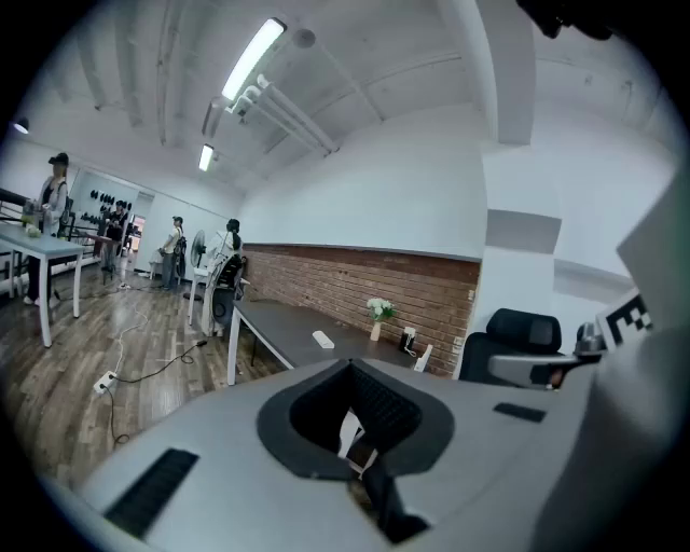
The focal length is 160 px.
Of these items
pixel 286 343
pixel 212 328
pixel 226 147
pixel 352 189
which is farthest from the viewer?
pixel 226 147

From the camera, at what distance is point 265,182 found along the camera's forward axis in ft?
10.932

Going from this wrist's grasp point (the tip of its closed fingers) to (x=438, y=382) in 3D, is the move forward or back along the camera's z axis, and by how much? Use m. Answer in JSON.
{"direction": "back", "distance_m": 0.034}

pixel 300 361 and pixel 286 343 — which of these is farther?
pixel 286 343

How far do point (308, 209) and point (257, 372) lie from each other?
6.222ft

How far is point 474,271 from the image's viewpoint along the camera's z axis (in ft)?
2.914

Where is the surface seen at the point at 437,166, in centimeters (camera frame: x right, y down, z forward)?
(69.9, -83.9, 101.3)

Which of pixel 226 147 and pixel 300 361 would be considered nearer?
pixel 300 361

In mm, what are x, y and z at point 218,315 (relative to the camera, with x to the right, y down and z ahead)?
(-1570, 489, 1680)

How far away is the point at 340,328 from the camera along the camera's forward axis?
1.168 meters

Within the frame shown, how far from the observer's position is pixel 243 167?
116.25 inches

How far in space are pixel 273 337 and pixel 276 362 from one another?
124.2 centimetres

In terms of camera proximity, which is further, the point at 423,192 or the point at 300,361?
the point at 423,192

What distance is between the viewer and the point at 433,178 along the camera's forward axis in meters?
1.018

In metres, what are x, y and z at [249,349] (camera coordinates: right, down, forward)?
(-1.178, 0.909, 1.727)

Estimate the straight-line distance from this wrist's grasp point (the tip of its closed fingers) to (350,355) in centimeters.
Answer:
70.7

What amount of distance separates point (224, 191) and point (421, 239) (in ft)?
17.017

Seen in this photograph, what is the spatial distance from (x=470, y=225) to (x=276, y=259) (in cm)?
239.2

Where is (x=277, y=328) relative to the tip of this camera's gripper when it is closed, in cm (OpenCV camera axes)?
(-38.4, 23.7, 72.8)

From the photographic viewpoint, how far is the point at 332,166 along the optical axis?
1.811 m

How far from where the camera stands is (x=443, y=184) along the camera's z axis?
970mm

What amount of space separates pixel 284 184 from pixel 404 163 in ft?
7.218

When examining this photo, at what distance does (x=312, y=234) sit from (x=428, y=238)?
1.197 m

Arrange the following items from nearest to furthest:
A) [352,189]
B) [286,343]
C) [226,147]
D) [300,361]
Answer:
[300,361]
[286,343]
[352,189]
[226,147]

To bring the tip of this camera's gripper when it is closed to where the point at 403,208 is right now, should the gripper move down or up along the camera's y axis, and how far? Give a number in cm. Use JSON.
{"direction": "up", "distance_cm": 55.8}

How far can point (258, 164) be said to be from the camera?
2860 mm

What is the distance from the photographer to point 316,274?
5.769 ft
